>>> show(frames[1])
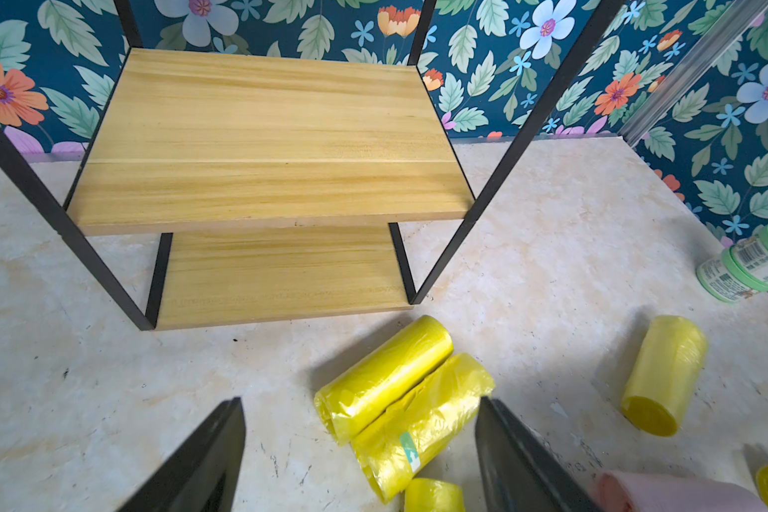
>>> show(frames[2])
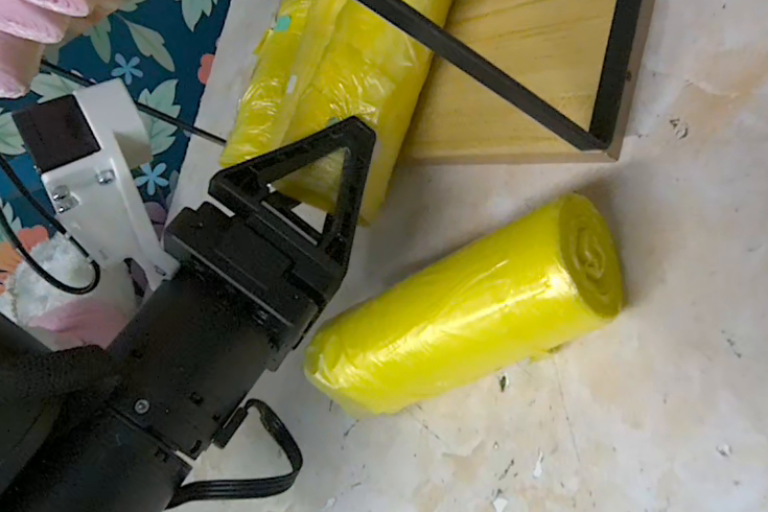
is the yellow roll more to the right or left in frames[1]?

Right.

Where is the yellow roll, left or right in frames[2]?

Right.

